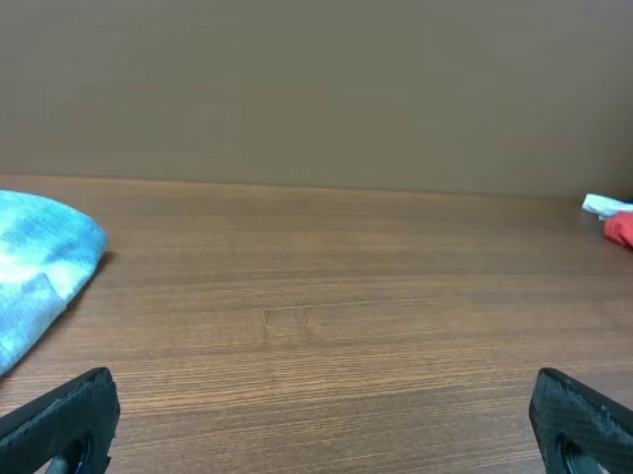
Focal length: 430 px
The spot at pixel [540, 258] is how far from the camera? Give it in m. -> 0.55
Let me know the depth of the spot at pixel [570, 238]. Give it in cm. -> 62
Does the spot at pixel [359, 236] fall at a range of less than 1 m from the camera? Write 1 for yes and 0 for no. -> 1
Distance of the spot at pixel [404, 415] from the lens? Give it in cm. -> 31
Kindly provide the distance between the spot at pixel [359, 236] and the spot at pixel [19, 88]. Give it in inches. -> 17
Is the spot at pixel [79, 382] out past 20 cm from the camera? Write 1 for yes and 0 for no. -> 0
